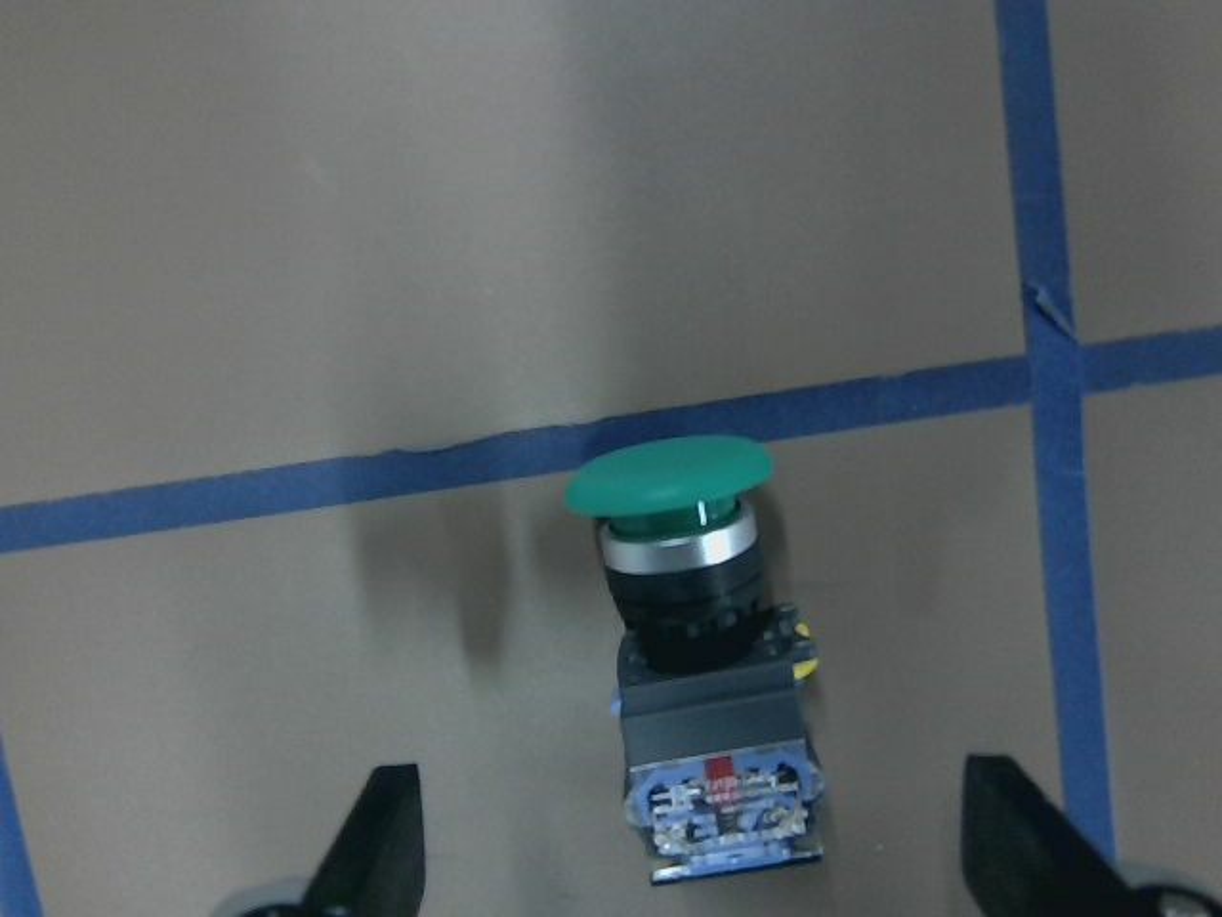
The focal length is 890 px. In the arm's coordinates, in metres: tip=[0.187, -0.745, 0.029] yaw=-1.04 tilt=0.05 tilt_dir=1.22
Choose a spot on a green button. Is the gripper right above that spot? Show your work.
Green button: pixel (680, 482)
Where the gripper would land: (684, 775)
Gap right in the picture ≈ 0.000 m
Gap up in the picture ≈ 0.055 m
Picture right, in the arm's axes = (cos(yaw), sin(yaw)) = (cos(-1.04), sin(-1.04)) = (0.506, -0.862)
Picture up, in the arm's axes = (-sin(yaw), cos(yaw)) = (0.862, 0.506)
Move = gap right * picture right + gap up * picture up = 0.000 * (0.506, -0.862) + 0.055 * (0.862, 0.506) = (0.047, 0.028) m
Target = tip + move = (0.187, -0.745) + (0.047, 0.028) = (0.234, -0.717) m
Length of the move = sqrt(0.047^2 + 0.028^2) = 0.055 m
Lined up (within 0.02 m)? 0.055 >= 0.02, so no
